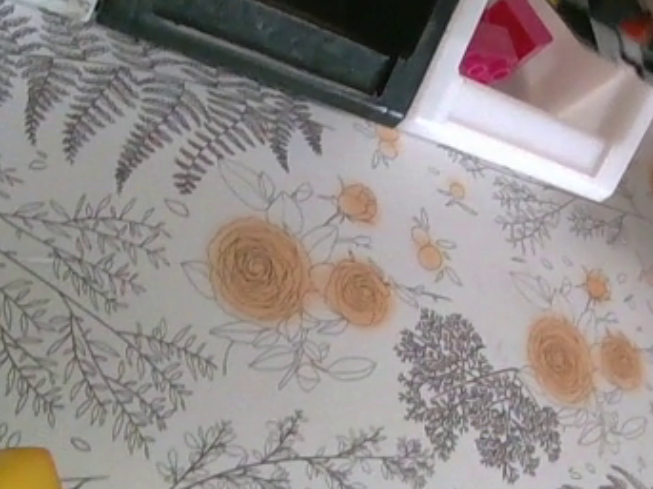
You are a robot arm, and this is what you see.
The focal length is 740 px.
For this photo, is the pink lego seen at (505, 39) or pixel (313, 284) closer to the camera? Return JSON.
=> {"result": "pixel (313, 284)"}
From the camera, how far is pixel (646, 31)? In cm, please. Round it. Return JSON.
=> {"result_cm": 19}
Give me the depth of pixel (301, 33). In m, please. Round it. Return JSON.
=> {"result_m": 0.27}
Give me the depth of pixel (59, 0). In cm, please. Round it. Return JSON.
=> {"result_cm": 24}
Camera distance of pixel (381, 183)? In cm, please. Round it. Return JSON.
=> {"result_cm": 32}
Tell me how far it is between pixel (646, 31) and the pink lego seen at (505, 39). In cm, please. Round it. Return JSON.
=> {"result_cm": 16}
